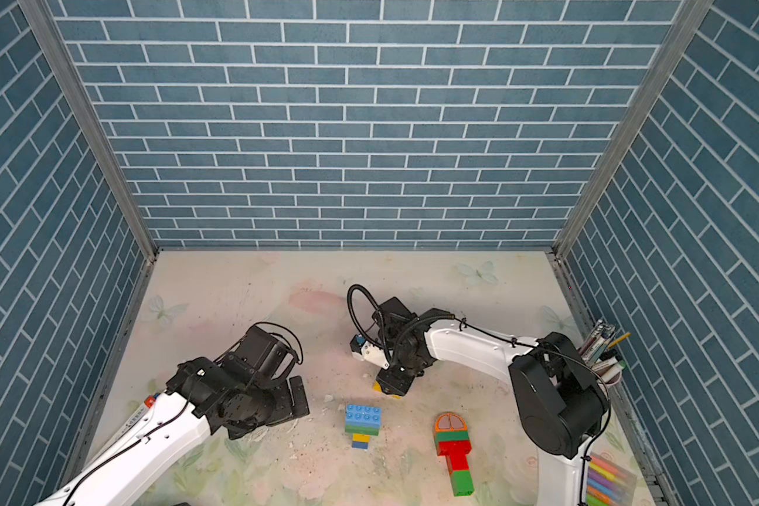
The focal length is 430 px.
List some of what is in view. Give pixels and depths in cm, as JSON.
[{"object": "small red lego brick", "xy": [460, 459], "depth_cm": 84.5}, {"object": "orange round lego piece", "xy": [446, 421], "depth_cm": 88.6}, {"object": "long red lego brick", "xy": [446, 447], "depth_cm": 86.0}, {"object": "long green lego brick", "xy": [441, 437], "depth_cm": 89.4}, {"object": "small green lego brick", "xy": [462, 481], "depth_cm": 82.1}]
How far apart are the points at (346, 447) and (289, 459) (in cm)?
11.6
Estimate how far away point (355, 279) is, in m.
1.181
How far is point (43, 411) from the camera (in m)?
0.822
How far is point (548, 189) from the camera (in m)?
1.125
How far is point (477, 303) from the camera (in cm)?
112.4
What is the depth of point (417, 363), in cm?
78.9
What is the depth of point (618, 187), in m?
1.037
